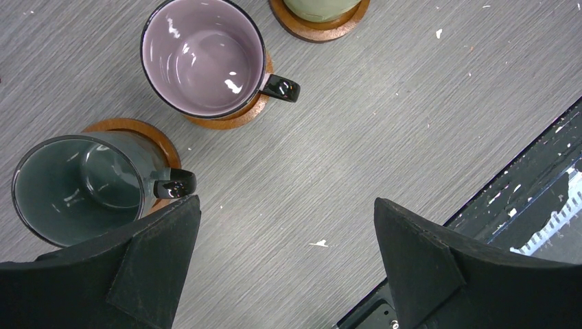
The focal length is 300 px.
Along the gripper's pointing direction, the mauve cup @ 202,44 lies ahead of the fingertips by 0.19 metres.
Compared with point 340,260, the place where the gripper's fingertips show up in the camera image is higher.
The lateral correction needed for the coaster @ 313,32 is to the right.
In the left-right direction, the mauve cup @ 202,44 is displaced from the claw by 0.08 metres to the left.
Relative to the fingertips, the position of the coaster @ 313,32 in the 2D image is higher.
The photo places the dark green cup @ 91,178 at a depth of 0.29 metres.
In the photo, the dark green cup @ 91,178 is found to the left of the gripper.
